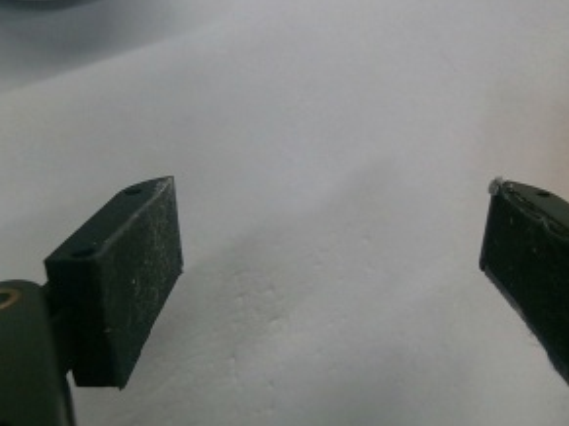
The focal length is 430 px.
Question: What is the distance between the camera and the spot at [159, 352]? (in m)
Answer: Maybe 0.12 meters.

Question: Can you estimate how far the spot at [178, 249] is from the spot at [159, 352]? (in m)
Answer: I'd say 0.03 meters.

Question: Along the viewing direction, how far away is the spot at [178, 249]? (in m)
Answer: The camera is 0.11 meters from the spot at [178, 249].

